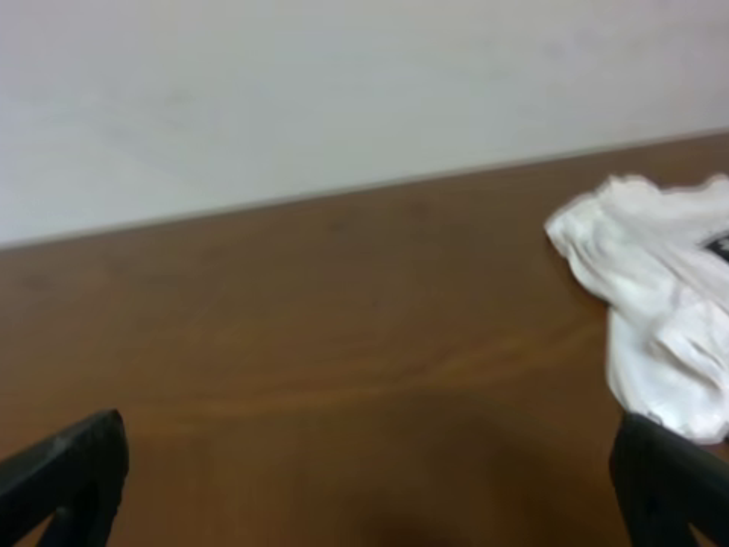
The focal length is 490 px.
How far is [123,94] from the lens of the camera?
0.52 meters

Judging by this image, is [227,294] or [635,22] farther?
[635,22]

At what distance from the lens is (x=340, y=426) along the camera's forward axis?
309 millimetres

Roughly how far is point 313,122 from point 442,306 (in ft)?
0.92

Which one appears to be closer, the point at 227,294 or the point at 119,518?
the point at 119,518

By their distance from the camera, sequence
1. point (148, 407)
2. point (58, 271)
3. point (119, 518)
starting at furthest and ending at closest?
point (58, 271), point (148, 407), point (119, 518)

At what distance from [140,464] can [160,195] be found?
1.194 ft

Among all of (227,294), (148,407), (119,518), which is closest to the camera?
(119,518)

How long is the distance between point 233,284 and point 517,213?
0.29 m

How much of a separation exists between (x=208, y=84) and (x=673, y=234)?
0.47 meters

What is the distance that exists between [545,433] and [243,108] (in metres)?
0.44

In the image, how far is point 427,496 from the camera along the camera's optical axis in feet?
0.86

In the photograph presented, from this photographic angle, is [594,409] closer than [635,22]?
Yes

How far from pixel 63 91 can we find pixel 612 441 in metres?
0.59

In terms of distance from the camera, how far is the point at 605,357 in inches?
12.82

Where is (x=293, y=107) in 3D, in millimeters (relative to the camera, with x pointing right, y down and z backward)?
(-78, -184, -544)

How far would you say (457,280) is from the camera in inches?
16.61

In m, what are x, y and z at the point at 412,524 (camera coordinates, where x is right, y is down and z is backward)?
(0.024, 0.128, -0.250)

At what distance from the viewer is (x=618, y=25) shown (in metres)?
0.54

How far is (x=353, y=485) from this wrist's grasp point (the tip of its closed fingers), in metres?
0.20

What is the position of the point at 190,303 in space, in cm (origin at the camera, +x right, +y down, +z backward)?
(-15.7, 2.7, -44.6)

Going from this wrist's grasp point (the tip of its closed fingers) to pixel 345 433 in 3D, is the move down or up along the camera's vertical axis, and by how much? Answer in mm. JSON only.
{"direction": "down", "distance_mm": 64}

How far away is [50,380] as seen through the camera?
37.9 centimetres

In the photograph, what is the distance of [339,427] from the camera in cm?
30.8

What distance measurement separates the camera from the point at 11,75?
502 mm

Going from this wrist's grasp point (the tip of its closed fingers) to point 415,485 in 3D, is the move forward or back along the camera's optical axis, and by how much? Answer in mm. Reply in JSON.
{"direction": "forward", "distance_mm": 173}

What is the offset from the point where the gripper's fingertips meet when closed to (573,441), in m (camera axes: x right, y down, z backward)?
(0.118, 0.061, -0.182)
